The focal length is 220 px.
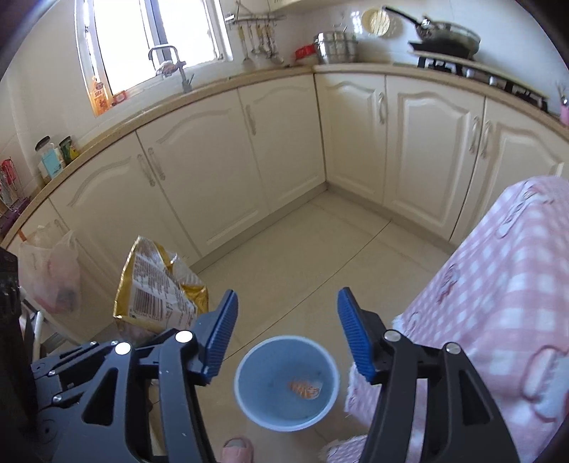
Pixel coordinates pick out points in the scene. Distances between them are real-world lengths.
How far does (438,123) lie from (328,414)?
106.9 centimetres

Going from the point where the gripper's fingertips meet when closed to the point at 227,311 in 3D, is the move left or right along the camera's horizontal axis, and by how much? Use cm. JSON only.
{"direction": "left", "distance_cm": 3.0}

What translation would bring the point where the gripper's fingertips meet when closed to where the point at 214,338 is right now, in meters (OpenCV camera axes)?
(-0.030, 0.003, -0.052)

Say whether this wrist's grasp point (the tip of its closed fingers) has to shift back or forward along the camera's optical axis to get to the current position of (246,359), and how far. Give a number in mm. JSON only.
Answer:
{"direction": "forward", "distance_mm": 343}

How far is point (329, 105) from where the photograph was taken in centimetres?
94.2

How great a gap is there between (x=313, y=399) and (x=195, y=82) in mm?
1655

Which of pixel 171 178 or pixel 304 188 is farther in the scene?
pixel 304 188

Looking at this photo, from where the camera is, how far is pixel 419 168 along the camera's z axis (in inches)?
30.21

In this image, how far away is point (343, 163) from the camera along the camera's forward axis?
3.690 ft

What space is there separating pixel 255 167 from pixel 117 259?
0.75 m

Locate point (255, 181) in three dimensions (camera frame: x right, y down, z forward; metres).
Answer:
(-0.147, -0.268, 1.009)

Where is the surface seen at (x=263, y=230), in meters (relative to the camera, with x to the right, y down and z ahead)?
(-0.128, -0.041, 1.199)

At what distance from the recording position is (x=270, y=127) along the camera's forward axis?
2.964 feet

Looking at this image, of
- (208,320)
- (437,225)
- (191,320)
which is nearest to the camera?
(208,320)

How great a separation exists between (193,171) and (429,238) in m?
1.11

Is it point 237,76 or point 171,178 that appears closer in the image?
point 171,178

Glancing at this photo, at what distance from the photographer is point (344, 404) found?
1.753 ft

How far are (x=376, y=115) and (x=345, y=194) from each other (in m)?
0.55

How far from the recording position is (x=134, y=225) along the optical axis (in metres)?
0.72

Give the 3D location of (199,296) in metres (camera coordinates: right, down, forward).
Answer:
(-0.094, 0.063, 0.218)

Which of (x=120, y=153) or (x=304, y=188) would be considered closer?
(x=120, y=153)

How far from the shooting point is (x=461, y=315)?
0.15 m

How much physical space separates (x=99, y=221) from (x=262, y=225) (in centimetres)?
81.4

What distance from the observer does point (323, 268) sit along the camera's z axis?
0.96 metres

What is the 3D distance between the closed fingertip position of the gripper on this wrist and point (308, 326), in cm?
71.8

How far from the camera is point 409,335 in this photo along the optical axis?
11.87 inches

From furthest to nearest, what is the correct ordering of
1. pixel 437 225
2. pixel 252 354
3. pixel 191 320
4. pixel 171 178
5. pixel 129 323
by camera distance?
pixel 437 225 > pixel 171 178 > pixel 252 354 > pixel 191 320 > pixel 129 323
